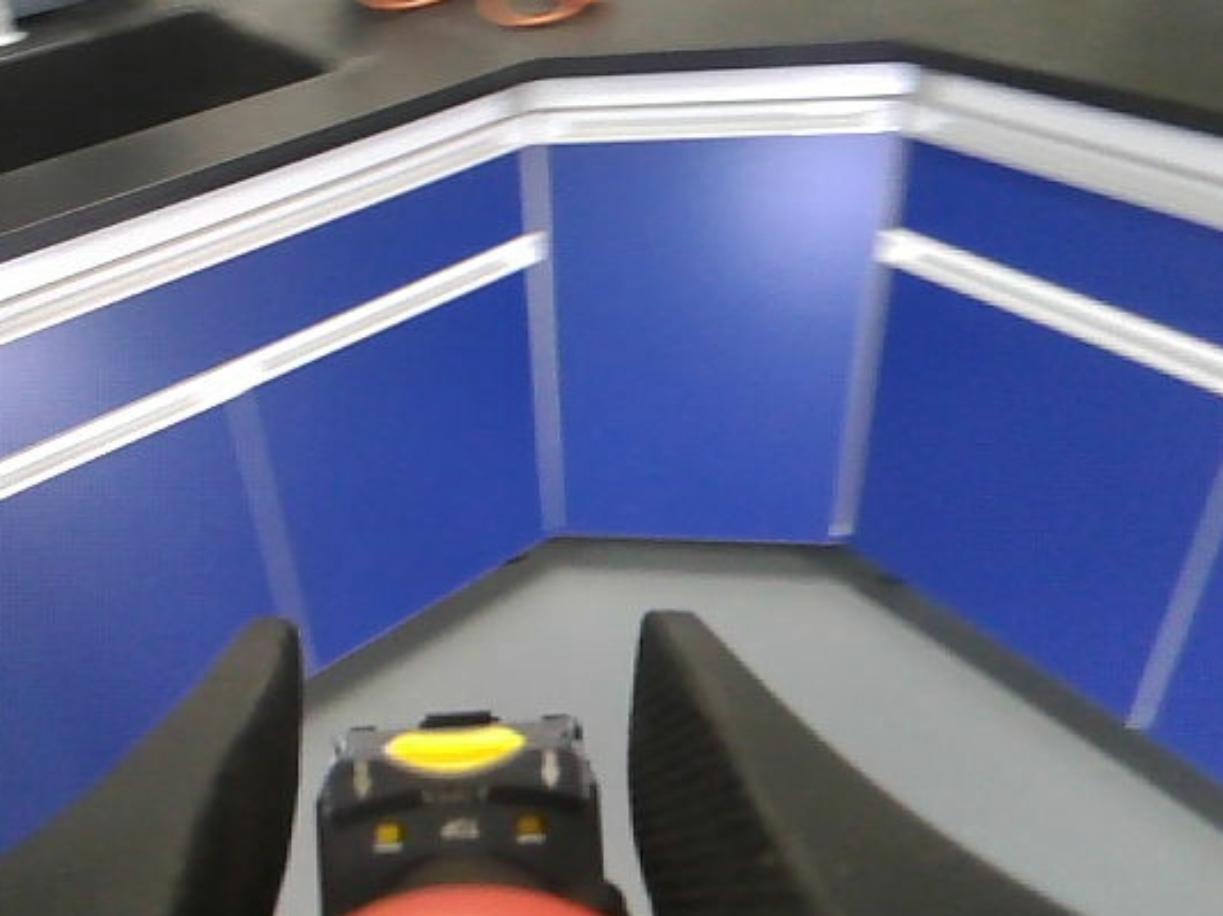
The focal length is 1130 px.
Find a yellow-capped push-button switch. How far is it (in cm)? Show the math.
Location: (448, 751)
Edge pixels: (389, 756), (524, 745)
Span in the image = √((524 − 389)² + (756 − 745)²) = 135 px
Actual span ≈ 1.4 cm
Distance from the camera = focal length × actual span ÷ span in the image = 1130 × 1.4 ÷ 135 = 11.7 cm
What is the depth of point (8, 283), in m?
0.972
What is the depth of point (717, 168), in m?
1.232
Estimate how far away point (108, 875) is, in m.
0.071
